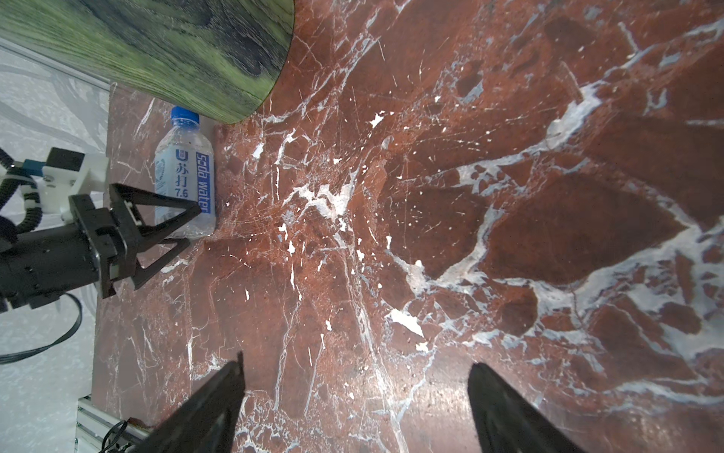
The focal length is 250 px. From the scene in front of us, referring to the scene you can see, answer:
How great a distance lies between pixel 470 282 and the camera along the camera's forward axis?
17.3cm

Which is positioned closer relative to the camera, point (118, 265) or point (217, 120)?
point (118, 265)

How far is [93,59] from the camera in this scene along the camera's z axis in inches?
8.30

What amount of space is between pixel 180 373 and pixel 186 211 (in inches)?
8.73

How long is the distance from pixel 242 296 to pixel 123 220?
13.2cm

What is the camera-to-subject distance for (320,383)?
22.9 cm

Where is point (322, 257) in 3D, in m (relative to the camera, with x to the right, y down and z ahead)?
(-0.029, 0.026, 0.241)

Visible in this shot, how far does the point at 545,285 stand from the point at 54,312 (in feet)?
2.864

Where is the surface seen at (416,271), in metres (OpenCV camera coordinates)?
(0.048, 0.031, 0.193)

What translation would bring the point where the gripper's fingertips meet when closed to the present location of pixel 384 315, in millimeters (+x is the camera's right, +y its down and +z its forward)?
(26, 14, 108)

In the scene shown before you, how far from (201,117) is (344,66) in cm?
25.6

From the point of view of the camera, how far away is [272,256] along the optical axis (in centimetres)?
27.6

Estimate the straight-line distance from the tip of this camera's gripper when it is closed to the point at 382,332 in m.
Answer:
0.114

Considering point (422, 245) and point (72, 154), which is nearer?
point (422, 245)

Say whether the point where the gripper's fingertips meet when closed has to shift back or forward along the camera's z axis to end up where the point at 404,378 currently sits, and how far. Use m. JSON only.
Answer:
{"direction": "forward", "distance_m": 0.096}

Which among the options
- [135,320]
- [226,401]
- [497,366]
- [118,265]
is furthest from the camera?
[135,320]

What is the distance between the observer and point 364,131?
0.229 meters

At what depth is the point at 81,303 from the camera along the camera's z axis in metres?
0.588

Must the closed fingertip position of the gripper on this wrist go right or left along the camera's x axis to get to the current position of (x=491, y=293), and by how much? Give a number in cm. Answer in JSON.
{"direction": "right", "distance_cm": 9.1}

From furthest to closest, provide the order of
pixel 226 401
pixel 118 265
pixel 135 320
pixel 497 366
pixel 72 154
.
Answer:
pixel 135 320 → pixel 72 154 → pixel 118 265 → pixel 497 366 → pixel 226 401

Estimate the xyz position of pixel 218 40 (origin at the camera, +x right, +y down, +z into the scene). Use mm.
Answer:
(-125, -162, 235)

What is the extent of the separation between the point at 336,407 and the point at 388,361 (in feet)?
0.218

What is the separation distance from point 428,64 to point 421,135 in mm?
54

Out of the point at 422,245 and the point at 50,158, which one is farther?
the point at 50,158

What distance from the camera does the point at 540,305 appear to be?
15.2 cm

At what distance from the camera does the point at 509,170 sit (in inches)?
6.55

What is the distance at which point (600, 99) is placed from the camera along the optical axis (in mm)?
146
